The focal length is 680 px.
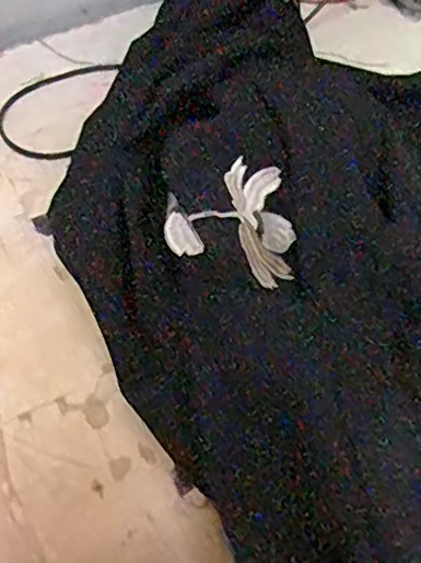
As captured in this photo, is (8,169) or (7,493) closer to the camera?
(7,493)

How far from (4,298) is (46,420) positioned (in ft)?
0.252

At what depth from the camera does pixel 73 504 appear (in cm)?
32.1

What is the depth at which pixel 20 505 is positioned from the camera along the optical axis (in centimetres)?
31.9

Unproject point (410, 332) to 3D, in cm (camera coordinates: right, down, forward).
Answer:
(10.0, 2.5, 34.7)

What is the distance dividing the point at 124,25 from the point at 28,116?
11.8 centimetres

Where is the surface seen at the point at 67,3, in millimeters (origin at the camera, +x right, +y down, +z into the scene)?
(-112, -216, 510)

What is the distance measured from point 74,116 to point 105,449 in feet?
0.775

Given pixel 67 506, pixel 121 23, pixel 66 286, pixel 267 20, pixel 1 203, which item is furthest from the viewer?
pixel 121 23

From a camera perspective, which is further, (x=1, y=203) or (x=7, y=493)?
(x=1, y=203)

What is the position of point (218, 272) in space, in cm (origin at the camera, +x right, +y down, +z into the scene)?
(0.4, -0.5, 32.6)

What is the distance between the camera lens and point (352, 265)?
353 millimetres

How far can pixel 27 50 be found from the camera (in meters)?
0.488

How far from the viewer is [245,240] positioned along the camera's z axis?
0.325 metres

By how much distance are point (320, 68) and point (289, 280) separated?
0.194m

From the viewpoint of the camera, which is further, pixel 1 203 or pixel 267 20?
pixel 267 20

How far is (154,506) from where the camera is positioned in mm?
322

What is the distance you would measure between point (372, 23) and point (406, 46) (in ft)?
0.111

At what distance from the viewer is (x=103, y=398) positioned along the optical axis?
1.142 ft

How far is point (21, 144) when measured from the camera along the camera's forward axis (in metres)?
0.445

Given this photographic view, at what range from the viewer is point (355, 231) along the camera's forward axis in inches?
14.24

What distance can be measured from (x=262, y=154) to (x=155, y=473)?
16.5 centimetres

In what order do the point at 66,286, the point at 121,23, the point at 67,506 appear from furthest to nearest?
1. the point at 121,23
2. the point at 66,286
3. the point at 67,506
